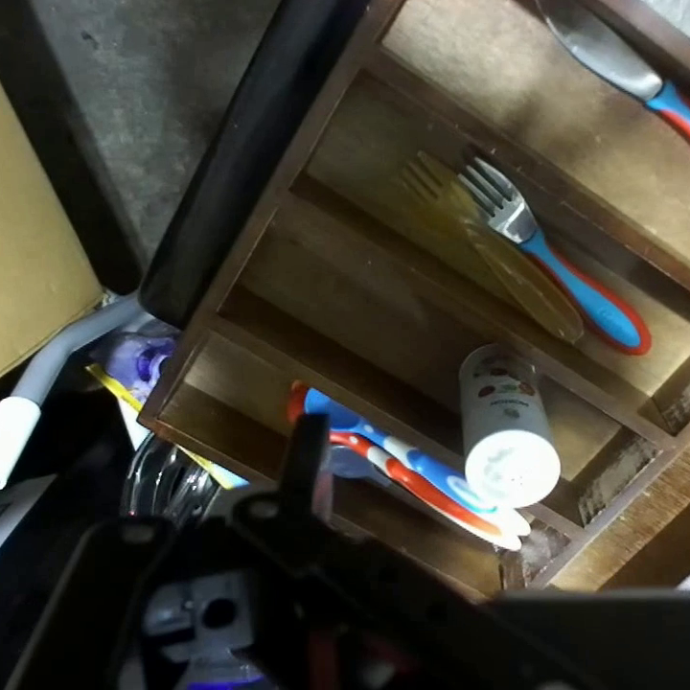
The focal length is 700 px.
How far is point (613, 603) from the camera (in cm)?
9.5
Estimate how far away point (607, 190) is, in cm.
34.0
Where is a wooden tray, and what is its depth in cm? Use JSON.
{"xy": [350, 305], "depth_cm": 37.2}
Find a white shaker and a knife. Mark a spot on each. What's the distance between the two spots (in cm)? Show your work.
White shaker: at (512, 471), depth ≈ 30.6 cm
Knife: at (588, 36), depth ≈ 30.1 cm
Difference in the image plane ≈ 18.9 cm
Depth difference = 30.6 - 30.1 = 0.5 cm
Total distance = sqrt(difference in the image plane^2 + depth difference^2) = sqrt(18.9^2 + 0.5^2) = 18.9 cm
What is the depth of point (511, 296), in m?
0.36
